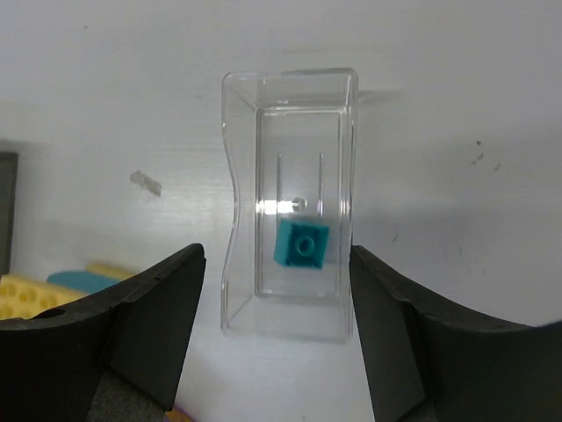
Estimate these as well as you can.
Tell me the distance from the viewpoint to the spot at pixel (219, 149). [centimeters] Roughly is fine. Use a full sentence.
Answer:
In this image, the depth of the spot at pixel (219, 149) is roughly 27 centimeters.
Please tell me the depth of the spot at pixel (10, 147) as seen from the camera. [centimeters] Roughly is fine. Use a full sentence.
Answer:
The estimated depth of the spot at pixel (10, 147) from the camera is 30 centimeters.
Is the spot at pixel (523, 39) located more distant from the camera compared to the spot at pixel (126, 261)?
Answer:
No.
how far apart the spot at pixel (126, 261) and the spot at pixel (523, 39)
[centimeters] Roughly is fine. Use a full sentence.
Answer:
The distance of the spot at pixel (126, 261) from the spot at pixel (523, 39) is about 35 centimeters.
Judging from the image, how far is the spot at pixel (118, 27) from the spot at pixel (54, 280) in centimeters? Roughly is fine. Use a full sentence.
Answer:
The spot at pixel (54, 280) lies at a distance from the spot at pixel (118, 27) of about 21 centimeters.
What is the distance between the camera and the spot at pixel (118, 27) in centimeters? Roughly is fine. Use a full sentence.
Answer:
In this image, the depth of the spot at pixel (118, 27) is roughly 28 centimeters.
